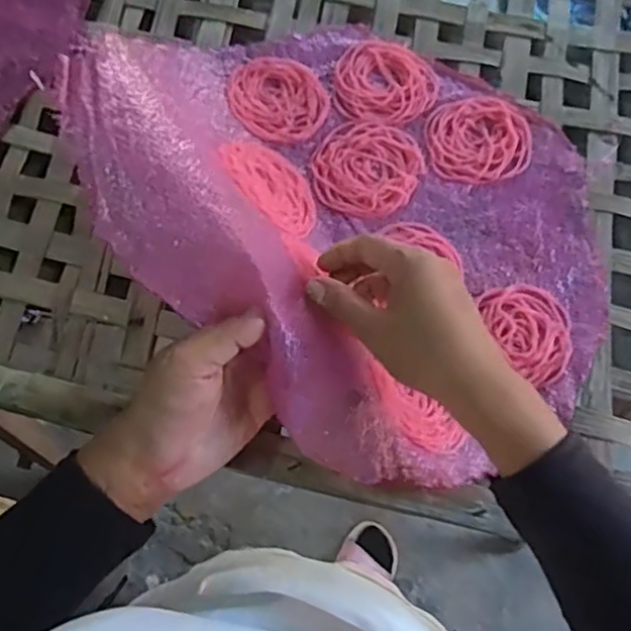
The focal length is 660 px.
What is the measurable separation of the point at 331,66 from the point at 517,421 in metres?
0.324

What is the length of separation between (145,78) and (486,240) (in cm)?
25.7

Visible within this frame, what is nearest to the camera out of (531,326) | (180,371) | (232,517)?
(180,371)

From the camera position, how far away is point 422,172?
49.2cm

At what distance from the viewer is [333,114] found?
507mm

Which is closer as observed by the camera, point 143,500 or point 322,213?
point 143,500

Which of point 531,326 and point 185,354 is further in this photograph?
point 531,326

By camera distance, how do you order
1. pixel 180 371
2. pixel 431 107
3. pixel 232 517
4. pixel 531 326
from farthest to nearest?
pixel 232 517 → pixel 431 107 → pixel 531 326 → pixel 180 371

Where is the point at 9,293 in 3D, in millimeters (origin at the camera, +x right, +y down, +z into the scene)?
(-218, -16, 471)

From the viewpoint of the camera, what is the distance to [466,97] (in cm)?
51.0

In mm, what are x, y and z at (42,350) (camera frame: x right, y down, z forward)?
(-191, 25, 464)

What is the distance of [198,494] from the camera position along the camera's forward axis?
129.9cm

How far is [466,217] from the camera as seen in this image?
0.484 metres

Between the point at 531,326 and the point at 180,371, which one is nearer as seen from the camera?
the point at 180,371

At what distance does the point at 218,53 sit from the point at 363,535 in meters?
0.982

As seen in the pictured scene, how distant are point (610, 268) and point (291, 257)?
23.4 centimetres

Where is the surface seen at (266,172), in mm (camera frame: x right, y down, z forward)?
(-35, -103, 475)

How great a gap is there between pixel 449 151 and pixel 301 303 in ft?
0.638

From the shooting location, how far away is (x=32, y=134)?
20.10 inches

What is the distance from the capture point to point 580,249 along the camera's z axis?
1.564 feet

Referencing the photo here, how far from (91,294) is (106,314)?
19mm

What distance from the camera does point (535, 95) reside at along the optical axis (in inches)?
20.22

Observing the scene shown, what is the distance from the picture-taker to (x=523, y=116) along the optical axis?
50.3 centimetres
